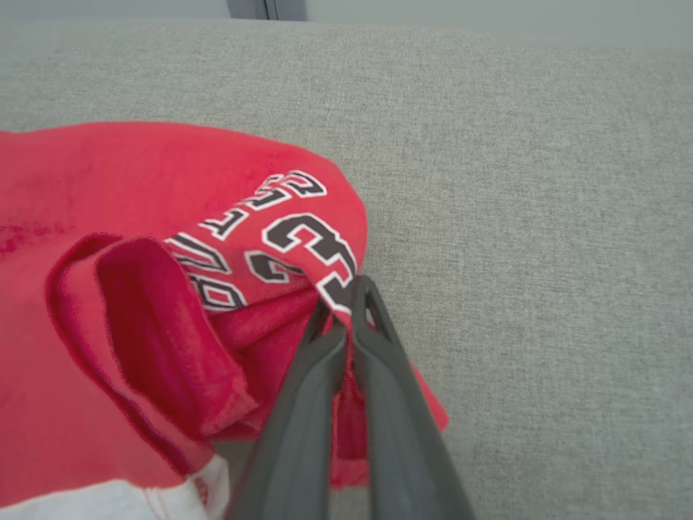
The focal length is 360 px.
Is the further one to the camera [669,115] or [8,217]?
[669,115]

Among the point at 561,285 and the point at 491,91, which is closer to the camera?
the point at 561,285

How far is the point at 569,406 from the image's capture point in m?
0.136

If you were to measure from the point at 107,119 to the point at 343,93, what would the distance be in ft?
0.434

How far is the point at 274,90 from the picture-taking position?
203 mm

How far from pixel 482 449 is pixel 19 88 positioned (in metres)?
0.314

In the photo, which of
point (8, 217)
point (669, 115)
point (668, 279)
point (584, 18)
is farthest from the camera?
point (584, 18)

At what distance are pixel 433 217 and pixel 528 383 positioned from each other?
79mm

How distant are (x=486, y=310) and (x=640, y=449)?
7.3 centimetres

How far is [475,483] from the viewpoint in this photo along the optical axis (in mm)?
126

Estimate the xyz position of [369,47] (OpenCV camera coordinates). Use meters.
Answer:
(0.015, -0.135, 0.224)

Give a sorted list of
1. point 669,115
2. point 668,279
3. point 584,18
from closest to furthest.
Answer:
point 668,279 < point 669,115 < point 584,18

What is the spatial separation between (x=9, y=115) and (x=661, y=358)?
1.148 feet

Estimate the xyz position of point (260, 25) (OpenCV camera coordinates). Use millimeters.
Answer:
(-59, -162, 241)

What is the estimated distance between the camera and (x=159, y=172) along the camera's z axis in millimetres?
138

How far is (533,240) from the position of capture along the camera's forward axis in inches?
6.43

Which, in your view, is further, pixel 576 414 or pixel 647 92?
pixel 647 92

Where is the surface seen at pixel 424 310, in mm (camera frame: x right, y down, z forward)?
(32, 21, 149)

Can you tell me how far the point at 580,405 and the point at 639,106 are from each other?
0.175 metres

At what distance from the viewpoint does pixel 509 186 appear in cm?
17.5

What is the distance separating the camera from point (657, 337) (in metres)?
0.147

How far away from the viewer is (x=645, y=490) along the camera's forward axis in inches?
4.96

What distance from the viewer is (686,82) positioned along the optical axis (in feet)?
0.701
